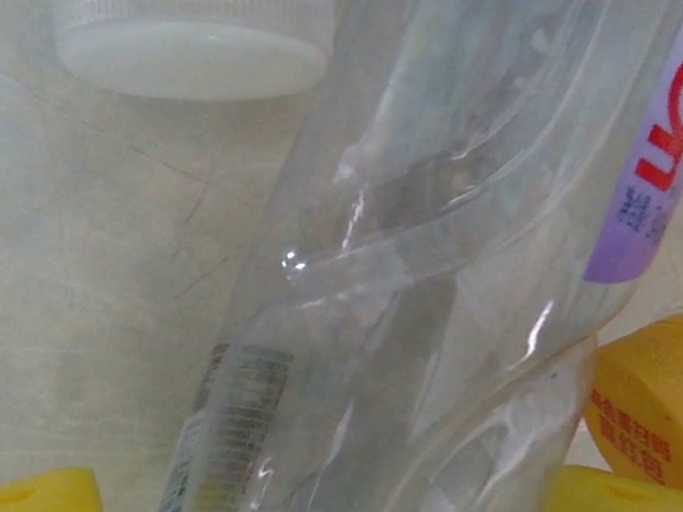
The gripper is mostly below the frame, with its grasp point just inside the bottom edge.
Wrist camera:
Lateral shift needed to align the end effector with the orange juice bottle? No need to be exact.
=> Approximately 55 mm right.
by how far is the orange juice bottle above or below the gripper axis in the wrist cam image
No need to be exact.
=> Estimate: 19 mm up.
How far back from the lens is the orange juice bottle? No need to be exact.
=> The camera is 84 mm from the orange juice bottle.
